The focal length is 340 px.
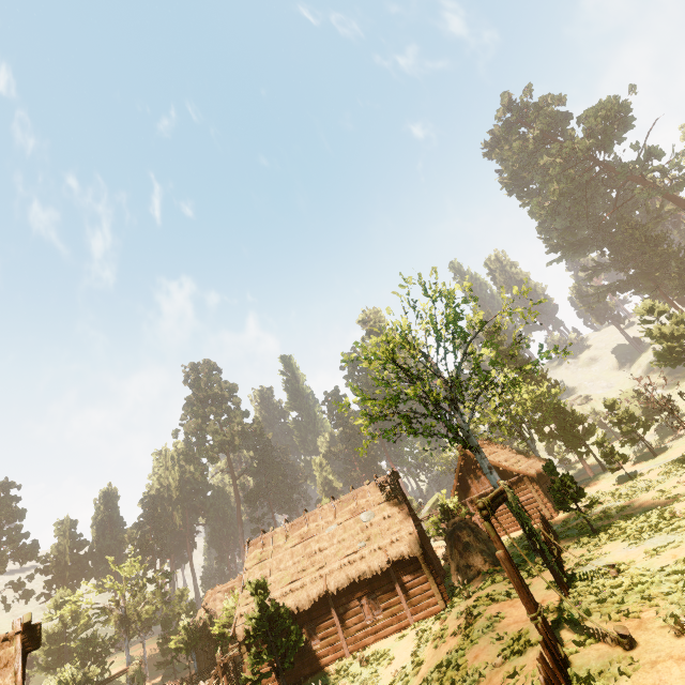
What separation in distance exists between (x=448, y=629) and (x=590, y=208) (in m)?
76.8

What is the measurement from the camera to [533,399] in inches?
1507

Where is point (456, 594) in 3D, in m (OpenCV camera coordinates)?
(6.35, 14.05, 19.09)

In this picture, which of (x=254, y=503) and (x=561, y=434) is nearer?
(x=561, y=434)

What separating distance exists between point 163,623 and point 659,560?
172ft

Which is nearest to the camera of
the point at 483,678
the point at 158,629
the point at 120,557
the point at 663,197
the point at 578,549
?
the point at 483,678

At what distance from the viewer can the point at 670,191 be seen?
52031mm

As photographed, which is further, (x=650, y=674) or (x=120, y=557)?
(x=120, y=557)

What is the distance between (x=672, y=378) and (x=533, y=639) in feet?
244

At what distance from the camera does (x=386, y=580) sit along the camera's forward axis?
1997 cm

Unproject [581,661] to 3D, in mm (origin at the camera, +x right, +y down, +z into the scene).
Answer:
(5478, 7317, 7844)

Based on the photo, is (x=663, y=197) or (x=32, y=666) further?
(x=663, y=197)

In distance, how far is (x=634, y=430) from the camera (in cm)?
3256

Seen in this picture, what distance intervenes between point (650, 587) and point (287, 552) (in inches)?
799

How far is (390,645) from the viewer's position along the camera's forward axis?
57.6 feet

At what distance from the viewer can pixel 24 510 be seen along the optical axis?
56844mm

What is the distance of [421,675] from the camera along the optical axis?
43.4 ft

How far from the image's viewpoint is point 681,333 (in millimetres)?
33906

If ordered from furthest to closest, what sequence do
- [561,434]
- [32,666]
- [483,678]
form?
[32,666] → [561,434] → [483,678]

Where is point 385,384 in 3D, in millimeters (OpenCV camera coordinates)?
(2430, 2370, 19203)

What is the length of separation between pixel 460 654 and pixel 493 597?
3.27 metres

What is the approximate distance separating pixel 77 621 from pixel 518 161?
10929 cm

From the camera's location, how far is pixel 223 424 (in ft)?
256
